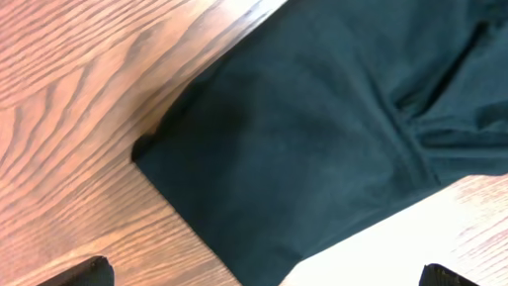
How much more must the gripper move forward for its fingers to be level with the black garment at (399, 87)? about 17.8 cm
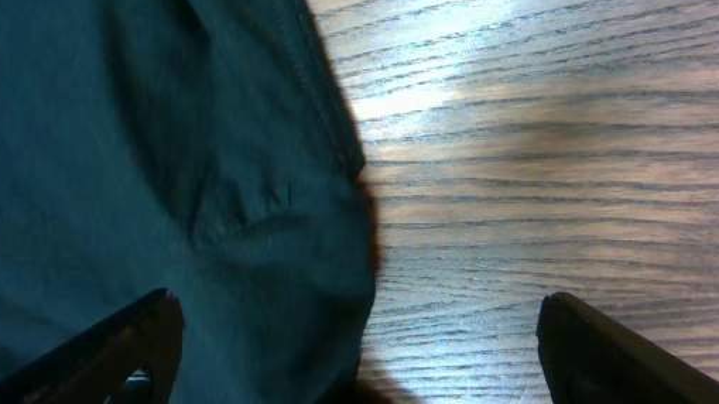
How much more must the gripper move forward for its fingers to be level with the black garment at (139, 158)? about 8.6 cm
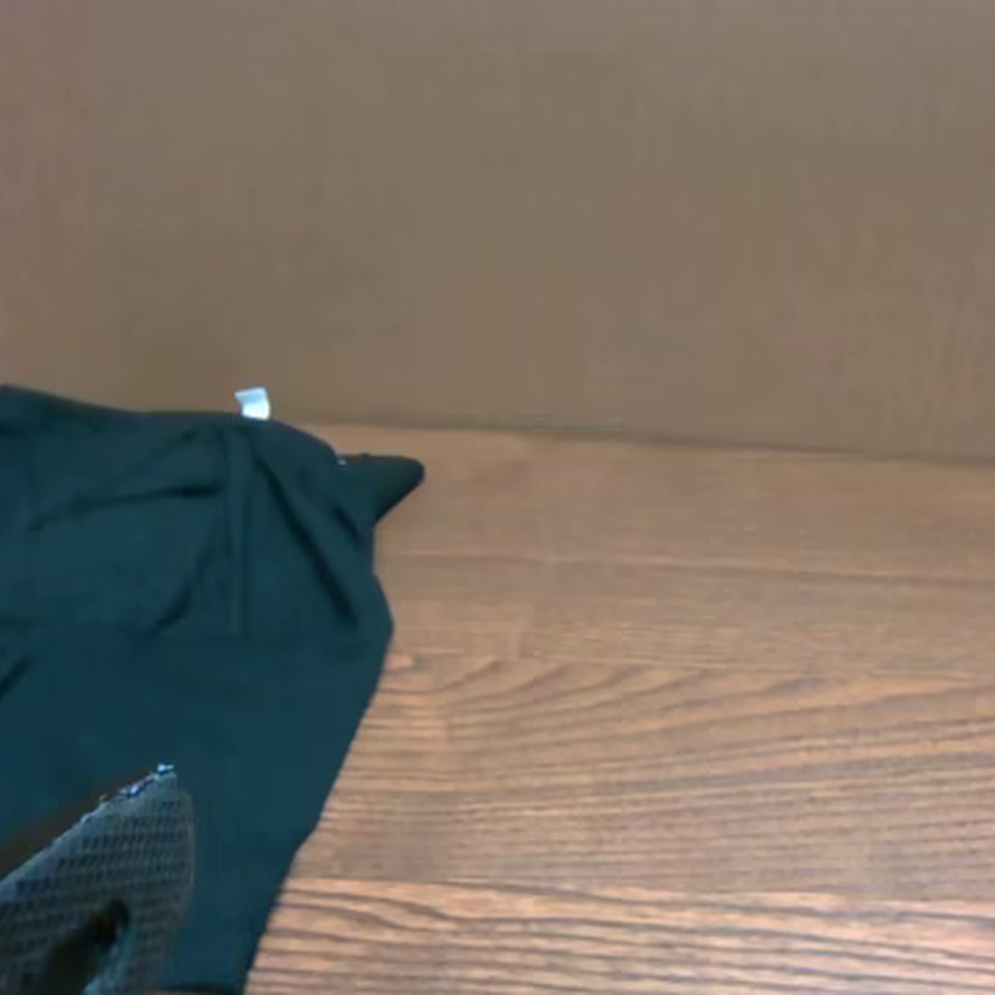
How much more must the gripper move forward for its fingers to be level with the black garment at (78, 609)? about 22.9 cm
